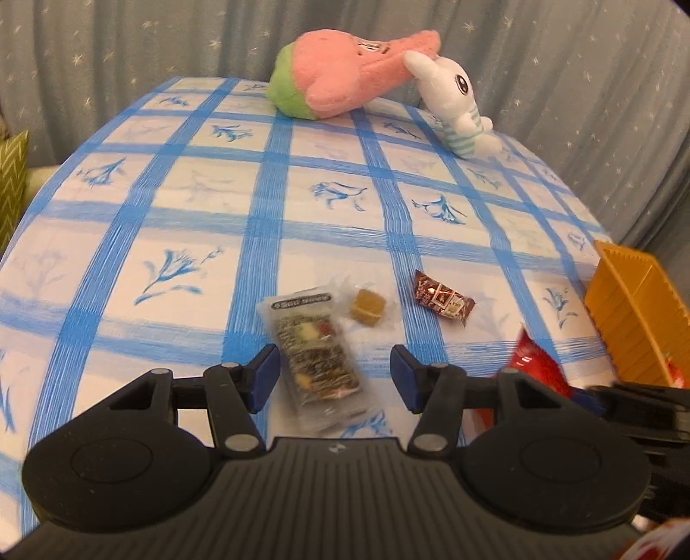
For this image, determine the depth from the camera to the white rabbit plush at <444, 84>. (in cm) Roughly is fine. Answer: 35 cm
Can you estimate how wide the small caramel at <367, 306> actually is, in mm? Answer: 20 mm
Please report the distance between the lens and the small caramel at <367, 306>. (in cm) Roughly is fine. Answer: 21 cm
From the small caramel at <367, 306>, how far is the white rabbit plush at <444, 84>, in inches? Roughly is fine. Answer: 13 in
